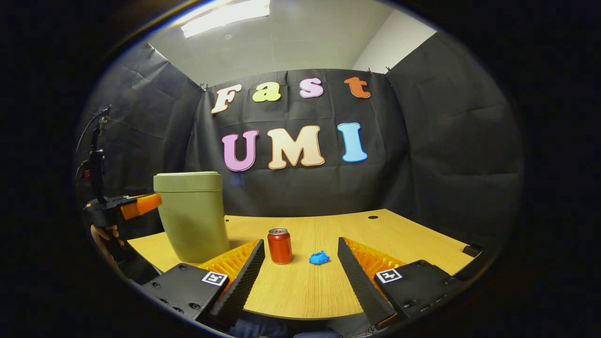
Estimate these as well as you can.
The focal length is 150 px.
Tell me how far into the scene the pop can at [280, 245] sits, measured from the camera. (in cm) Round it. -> about 34 cm
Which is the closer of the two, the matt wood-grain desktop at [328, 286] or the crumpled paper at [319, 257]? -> the matt wood-grain desktop
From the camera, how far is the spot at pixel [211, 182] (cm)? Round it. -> about 32 cm
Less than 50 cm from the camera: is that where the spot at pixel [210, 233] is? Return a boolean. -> true
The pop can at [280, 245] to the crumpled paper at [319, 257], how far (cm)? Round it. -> about 10 cm
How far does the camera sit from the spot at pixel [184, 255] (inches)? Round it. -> about 11 in
